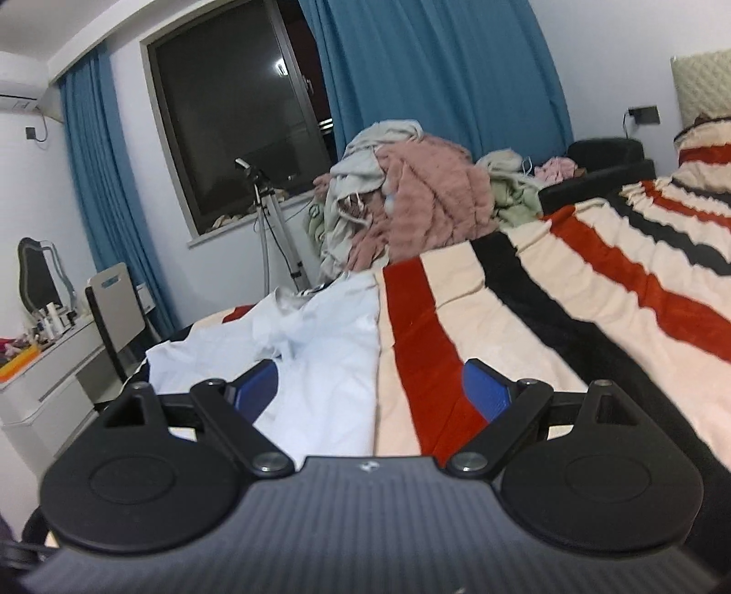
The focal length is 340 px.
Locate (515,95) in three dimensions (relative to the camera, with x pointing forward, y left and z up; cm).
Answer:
(163.0, -83.1, 108.8)

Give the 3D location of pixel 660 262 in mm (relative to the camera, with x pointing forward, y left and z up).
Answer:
(434, -505, 37)

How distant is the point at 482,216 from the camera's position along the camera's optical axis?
4.163ft

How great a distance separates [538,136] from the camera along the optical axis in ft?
5.625

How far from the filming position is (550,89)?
161.6 centimetres

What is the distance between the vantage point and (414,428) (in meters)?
0.336

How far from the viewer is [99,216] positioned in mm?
1567

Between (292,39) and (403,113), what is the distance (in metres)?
0.855

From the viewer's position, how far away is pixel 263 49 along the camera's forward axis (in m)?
1.611

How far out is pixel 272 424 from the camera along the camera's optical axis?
0.392 metres

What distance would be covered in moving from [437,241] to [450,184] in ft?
0.793

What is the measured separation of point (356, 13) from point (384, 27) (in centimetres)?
17.6

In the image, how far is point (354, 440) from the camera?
324 millimetres

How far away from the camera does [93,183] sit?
1.511 meters

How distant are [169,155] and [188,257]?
644 millimetres

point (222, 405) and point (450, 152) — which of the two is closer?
point (222, 405)

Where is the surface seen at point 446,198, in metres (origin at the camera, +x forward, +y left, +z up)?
(1.235, -0.279, 0.321)

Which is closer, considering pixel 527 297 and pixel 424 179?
pixel 527 297

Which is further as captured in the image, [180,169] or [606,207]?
[180,169]

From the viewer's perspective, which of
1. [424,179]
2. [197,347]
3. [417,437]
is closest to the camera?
[417,437]

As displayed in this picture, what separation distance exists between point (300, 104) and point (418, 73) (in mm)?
695

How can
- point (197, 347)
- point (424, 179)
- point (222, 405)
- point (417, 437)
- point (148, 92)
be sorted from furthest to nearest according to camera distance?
1. point (148, 92)
2. point (424, 179)
3. point (197, 347)
4. point (417, 437)
5. point (222, 405)

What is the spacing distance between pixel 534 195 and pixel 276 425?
1283 mm
